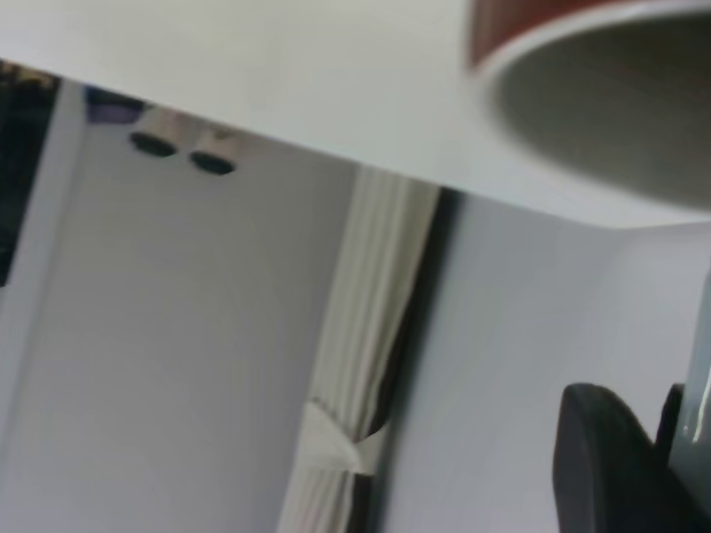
Estimate how far from the lens point (x=119, y=476) is. Use m. Return JSON. Answer: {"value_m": 1.33}
Out of point (x=21, y=98) and point (x=375, y=447), which is closer in? Return JSON. Answer: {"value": "point (x=375, y=447)"}
Check whether the distance from the camera to point (x=18, y=464) is below 3 m. Return JSON. Answer: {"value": true}
More than 0.75 m between the camera and point (x=55, y=321)? Return JSON. Answer: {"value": true}
Find the distance between point (x=150, y=221) and the camera. Use m. Return JSON. Answer: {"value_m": 1.35}
How far is point (x=119, y=476) from point (x=21, y=98)? Use m. Return JSON. Answer: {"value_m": 0.75}
